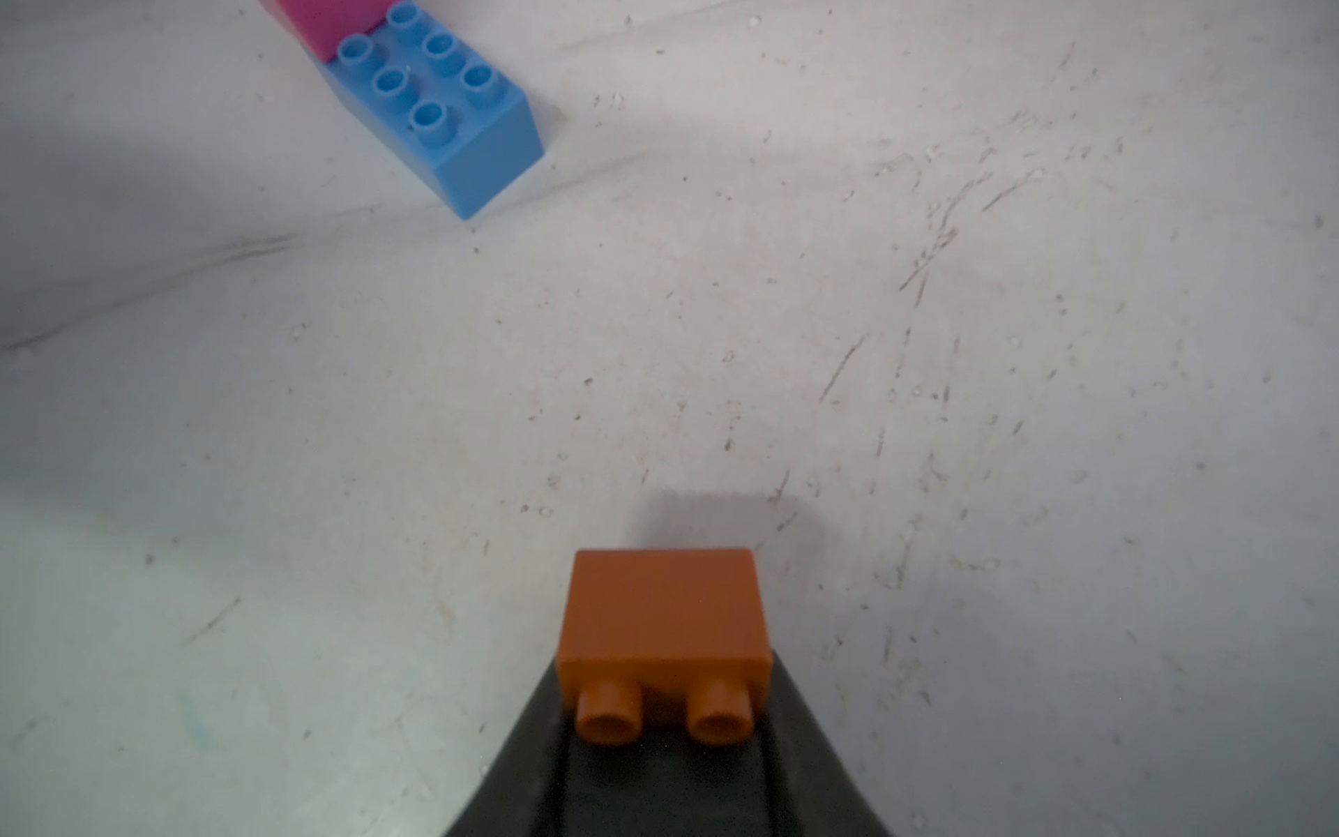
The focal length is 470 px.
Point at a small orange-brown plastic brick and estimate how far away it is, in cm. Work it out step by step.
Location: (662, 646)
Endpoints: (558, 646), (770, 646)
Span in the image = 770 - 558 = 212 px
Real span ≈ 3.2 cm
Distance from the camera = focal length · real span / span in the image = 470 · 3.2 / 212 = 7.1 cm
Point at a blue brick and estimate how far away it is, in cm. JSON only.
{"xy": [439, 106], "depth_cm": 11.7}
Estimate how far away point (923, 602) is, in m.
0.102
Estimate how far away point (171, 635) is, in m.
0.104
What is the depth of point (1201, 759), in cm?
9.3
